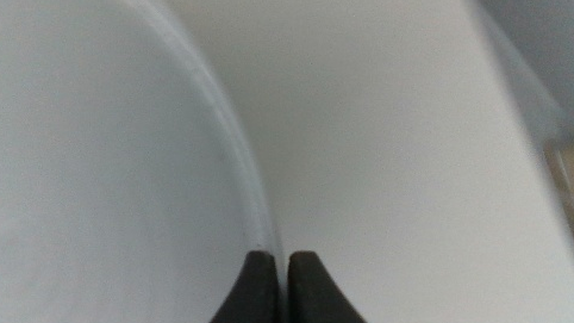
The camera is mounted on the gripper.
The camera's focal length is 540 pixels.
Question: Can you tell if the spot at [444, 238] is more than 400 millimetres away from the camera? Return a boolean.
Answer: False

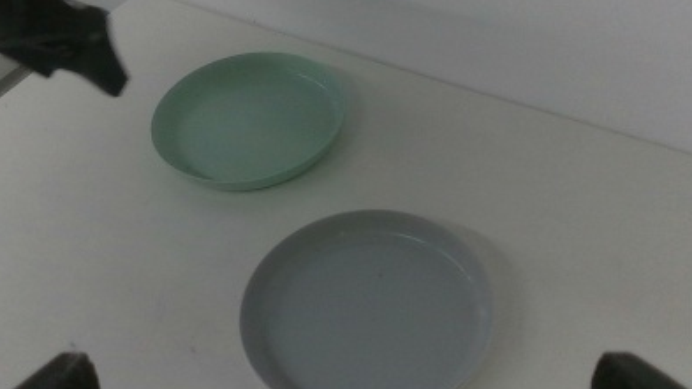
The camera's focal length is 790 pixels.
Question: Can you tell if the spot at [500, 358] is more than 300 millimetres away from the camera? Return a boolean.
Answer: True

